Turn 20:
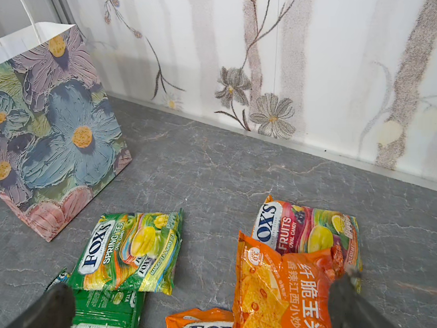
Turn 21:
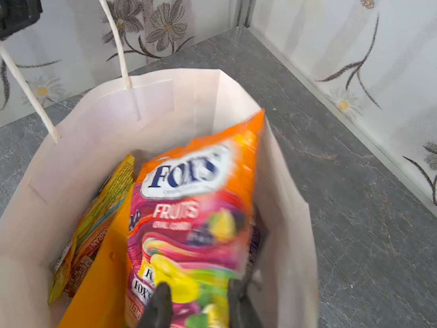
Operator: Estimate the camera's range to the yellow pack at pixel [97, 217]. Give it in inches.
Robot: ~10in
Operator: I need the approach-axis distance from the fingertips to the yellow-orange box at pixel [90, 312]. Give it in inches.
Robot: ~3in
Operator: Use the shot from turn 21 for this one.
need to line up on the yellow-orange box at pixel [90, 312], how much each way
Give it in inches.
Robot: 3in to the left and 4in down
